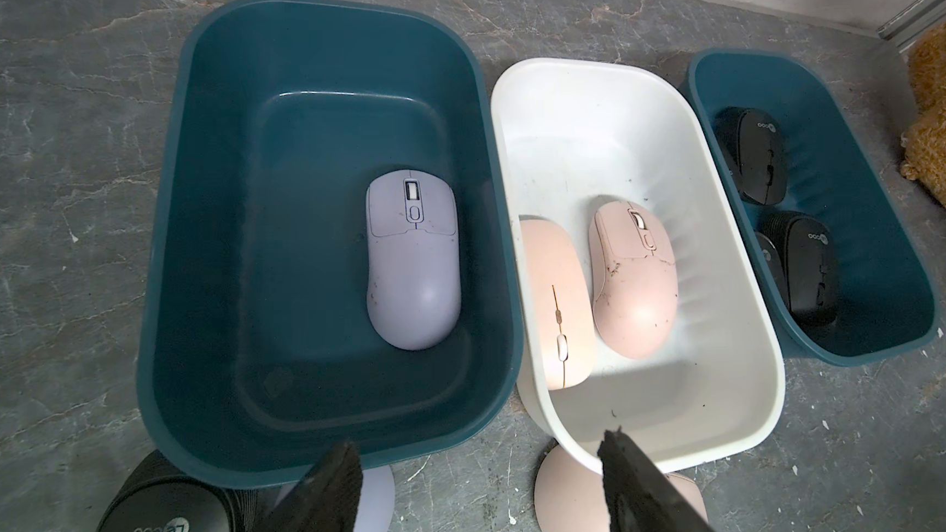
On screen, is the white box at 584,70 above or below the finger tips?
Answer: above
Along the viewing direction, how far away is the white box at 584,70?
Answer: 10.5 inches
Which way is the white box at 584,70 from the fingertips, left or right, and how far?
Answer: right: 2.9 inches
